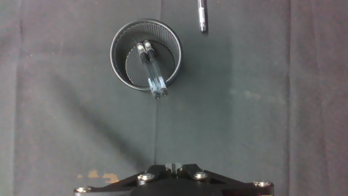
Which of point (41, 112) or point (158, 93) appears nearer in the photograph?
point (158, 93)

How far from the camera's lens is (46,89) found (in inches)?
16.99

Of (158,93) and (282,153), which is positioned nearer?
(158,93)

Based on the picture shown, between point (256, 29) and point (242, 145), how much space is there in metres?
0.183

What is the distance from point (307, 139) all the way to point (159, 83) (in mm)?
260

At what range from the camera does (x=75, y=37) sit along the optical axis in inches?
17.23

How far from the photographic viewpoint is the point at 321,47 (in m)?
0.445

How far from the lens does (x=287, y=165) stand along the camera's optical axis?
434mm

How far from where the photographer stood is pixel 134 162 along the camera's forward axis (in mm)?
429

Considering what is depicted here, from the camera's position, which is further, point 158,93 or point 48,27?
point 48,27

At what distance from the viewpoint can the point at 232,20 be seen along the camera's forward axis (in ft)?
1.460

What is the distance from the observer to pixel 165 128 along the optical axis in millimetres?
433

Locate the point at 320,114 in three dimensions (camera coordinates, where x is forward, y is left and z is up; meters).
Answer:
(0.439, -0.228, -0.025)

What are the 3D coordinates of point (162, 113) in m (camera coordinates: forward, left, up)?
(0.434, 0.017, -0.024)

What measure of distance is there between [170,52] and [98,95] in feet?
0.419

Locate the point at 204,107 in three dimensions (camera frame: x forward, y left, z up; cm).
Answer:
(43.6, -4.7, -1.5)

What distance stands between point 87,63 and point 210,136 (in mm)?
219

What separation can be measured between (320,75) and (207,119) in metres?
0.192

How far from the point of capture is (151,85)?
330mm

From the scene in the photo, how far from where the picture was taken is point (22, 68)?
17.01 inches

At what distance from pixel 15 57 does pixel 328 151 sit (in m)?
0.500
